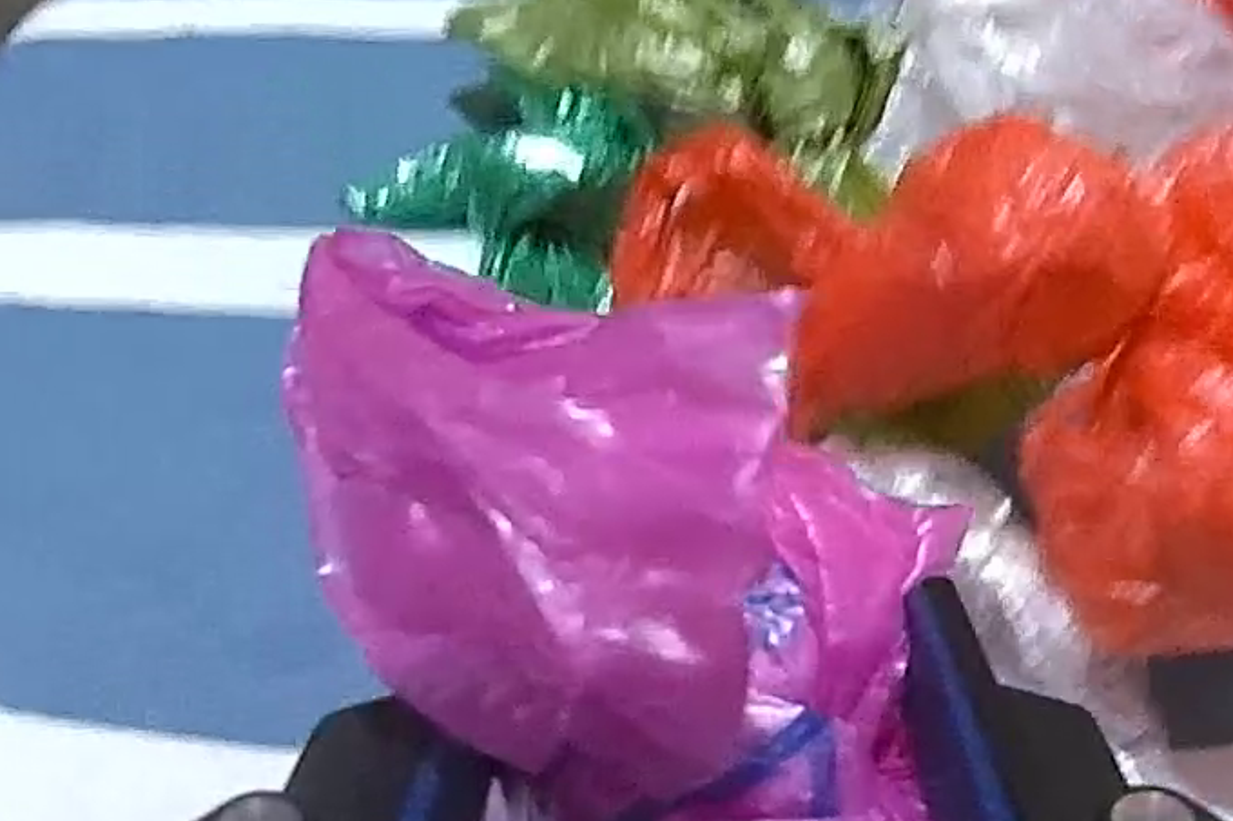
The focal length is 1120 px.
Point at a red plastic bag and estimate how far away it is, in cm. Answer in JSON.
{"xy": [1010, 251], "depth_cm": 17.2}
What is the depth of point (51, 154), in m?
0.260
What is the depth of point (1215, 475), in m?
0.153
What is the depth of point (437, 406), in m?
0.098
